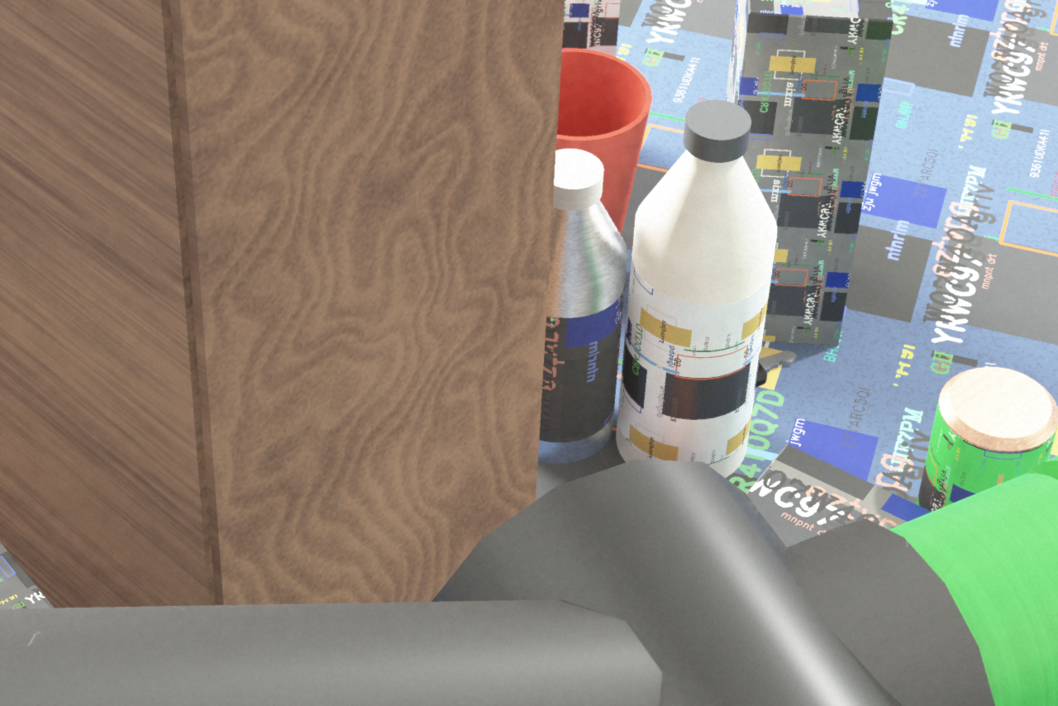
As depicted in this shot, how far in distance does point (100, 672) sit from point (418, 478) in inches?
20.58

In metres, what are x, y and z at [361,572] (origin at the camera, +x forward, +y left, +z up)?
(1.039, 0.072, -0.095)

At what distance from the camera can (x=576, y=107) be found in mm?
1307

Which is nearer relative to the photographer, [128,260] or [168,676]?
[168,676]

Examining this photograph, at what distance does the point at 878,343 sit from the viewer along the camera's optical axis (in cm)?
128.9

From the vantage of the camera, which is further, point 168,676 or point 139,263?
point 139,263

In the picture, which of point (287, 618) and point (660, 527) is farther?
point (660, 527)

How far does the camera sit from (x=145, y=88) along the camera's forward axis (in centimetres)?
80.7

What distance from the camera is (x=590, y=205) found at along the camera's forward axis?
1123 mm

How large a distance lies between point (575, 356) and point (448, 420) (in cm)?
15.1

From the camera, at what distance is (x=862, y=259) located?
4.395 ft

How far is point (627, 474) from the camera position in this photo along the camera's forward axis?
639mm

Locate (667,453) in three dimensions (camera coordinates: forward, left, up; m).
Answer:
(1.191, -0.068, -0.050)

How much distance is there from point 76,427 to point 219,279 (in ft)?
0.50

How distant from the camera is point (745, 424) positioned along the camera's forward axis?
1.20 metres

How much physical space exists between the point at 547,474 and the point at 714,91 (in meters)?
0.34

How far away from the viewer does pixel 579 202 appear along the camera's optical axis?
111.8 centimetres

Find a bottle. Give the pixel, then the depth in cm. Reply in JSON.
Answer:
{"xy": [581, 314], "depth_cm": 114.7}
